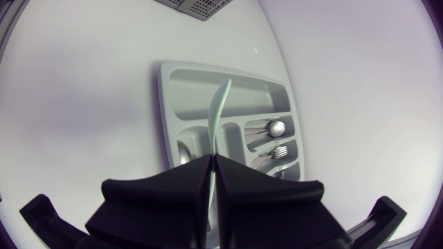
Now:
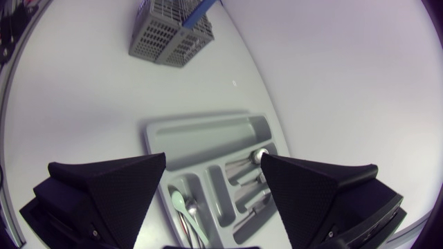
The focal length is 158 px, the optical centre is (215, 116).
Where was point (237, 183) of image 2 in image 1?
[254, 151]
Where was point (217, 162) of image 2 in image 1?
[235, 120]
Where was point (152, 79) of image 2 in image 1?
[172, 25]
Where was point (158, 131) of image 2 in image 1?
[173, 72]
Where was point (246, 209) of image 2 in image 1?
hidden
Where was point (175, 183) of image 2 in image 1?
[185, 140]
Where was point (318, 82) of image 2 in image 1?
[337, 67]
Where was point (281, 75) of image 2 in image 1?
[301, 53]
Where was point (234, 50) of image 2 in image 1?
[256, 20]
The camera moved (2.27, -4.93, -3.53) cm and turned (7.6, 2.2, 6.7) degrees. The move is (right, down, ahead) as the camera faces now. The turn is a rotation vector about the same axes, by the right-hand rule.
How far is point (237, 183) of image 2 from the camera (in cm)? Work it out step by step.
Same point in image 1: (254, 151)
Lens distortion: too large to triangulate
Estimated depth ≈ 29.5 cm
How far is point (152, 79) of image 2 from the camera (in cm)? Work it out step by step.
Same point in image 1: (172, 25)
Lens distortion: too large to triangulate
Estimated depth ≈ 30.3 cm
